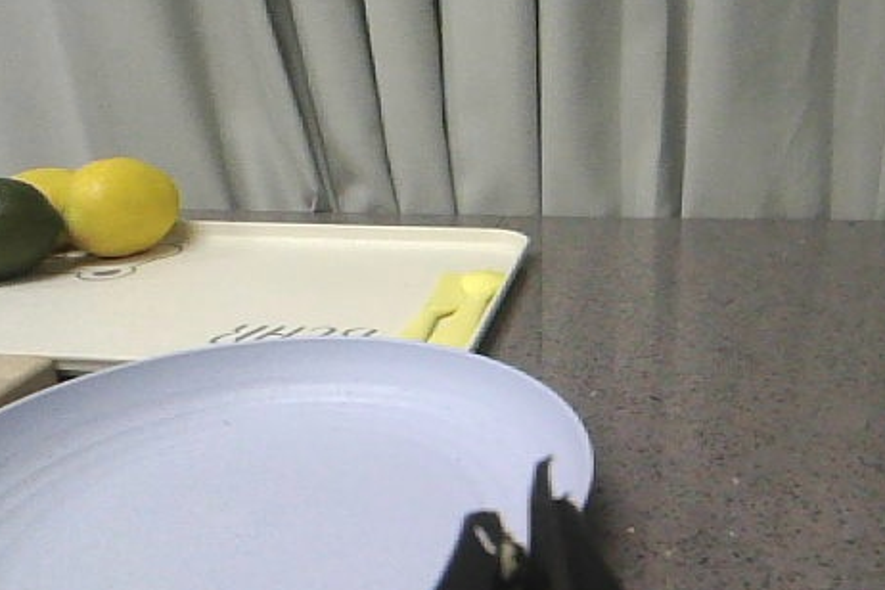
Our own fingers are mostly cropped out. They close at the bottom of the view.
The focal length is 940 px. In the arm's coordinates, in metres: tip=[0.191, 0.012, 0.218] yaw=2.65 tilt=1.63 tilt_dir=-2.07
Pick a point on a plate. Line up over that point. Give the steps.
Plate: at (186, 544)
Where the gripper would land: below the picture
Error right in the picture ≈ -0.115 m
Error up in the picture ≈ 0.178 m
Picture right, in the arm's axes = (cos(yaw), sin(yaw)) = (cos(2.65), sin(2.65)) = (-0.882, 0.472)
Picture up, in the arm's axes = (-sin(yaw), cos(yaw)) = (-0.472, -0.882)
Move = error right * picture right + error up * picture up = -0.115 * (-0.882, 0.472) + 0.178 * (-0.472, -0.882) = (0.017, -0.211) m
Target = tip + move = (0.191, 0.012) + (0.017, -0.211) = (0.208, -0.199) m
Length of the move = sqrt(0.017^2 + (-0.211)^2) = 0.212 m
Lined up already (within 0.02 m)? 0.212 >= 0.02, so no
